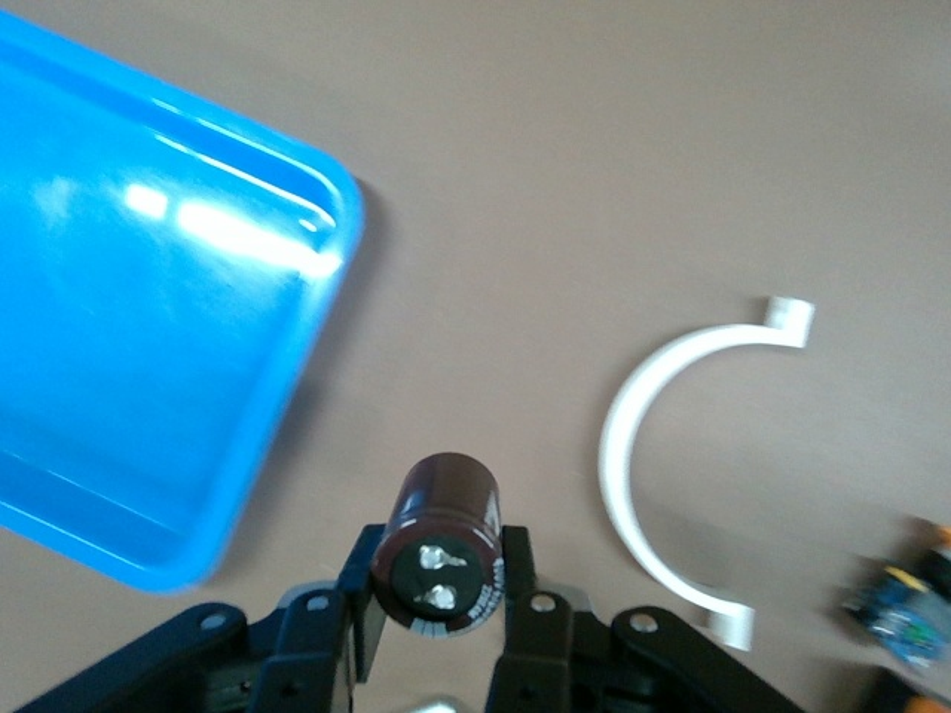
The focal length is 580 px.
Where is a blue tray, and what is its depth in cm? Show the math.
Position in the image: (180, 238)
Edge pixels: (5, 526), (193, 96)
Apparent size = √((193 − 5)² + (526 − 96)²) = 469 px
True size ≈ 26.2 cm
Depth = focal length × true size ÷ apparent size = 580 × 26.2 ÷ 469 = 32.4 cm
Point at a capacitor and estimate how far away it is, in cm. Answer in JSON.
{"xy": [437, 571], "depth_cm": 13.4}
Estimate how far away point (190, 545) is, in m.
0.320
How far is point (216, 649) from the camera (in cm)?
10.3
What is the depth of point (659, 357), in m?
0.325
